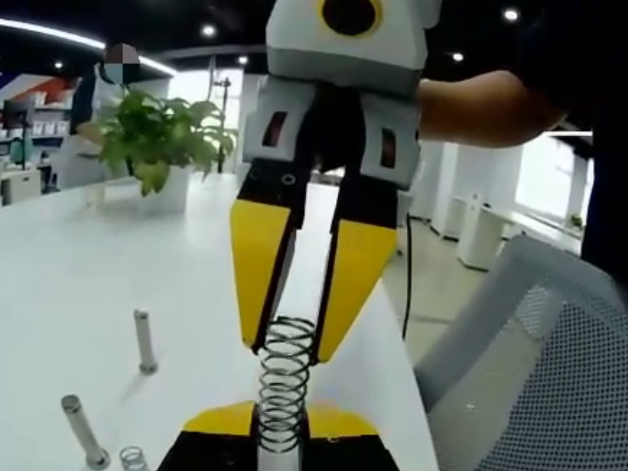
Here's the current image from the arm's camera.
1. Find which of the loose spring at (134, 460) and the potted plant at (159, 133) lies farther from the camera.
potted plant
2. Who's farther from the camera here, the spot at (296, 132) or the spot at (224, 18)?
spot at (224, 18)
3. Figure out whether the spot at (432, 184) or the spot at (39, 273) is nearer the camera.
spot at (39, 273)
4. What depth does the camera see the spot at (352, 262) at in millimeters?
95
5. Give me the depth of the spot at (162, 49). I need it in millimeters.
3973
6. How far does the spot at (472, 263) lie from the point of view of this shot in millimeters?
3496
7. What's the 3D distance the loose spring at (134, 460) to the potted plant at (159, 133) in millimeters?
704
